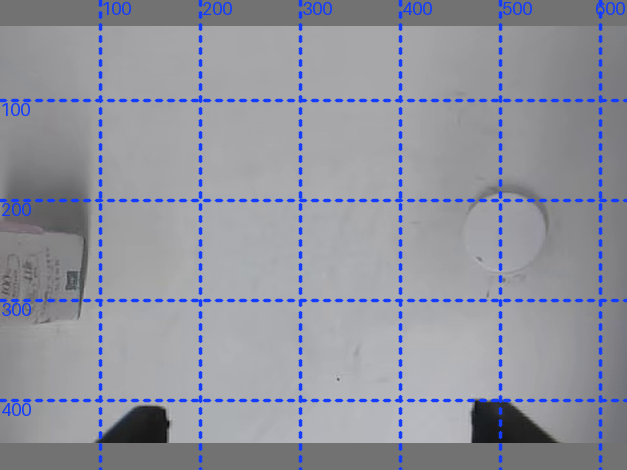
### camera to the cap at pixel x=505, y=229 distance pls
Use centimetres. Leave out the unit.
31.7

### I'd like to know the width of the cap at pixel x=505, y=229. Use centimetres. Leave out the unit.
4.2

